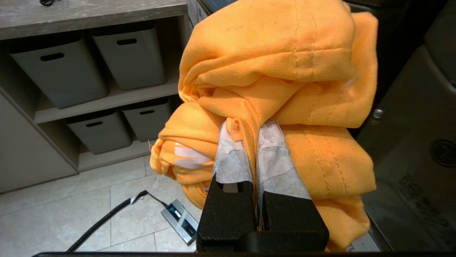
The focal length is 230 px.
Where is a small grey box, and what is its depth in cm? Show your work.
Position in the image: (125, 41)
Opposite edges: (105, 60), (159, 49)
Size in pixels = √((159 - 105)² + (60 - 49)²) = 55 px
Real size ≈ 23.5 cm
Depth = focal length × real size / size in pixels = 230 × 23.5 / 55 = 98.3 cm
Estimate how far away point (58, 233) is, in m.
1.144
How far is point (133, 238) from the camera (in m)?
1.124
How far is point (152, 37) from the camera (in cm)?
99.8
